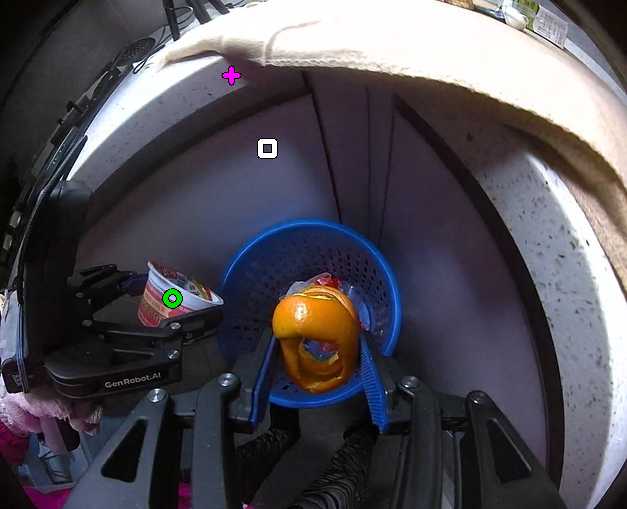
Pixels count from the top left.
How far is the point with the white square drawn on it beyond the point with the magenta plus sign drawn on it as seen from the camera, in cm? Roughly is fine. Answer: About 9 centimetres
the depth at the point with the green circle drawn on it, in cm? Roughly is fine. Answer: About 15 centimetres
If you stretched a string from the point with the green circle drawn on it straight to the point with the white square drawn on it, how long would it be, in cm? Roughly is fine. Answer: About 15 centimetres
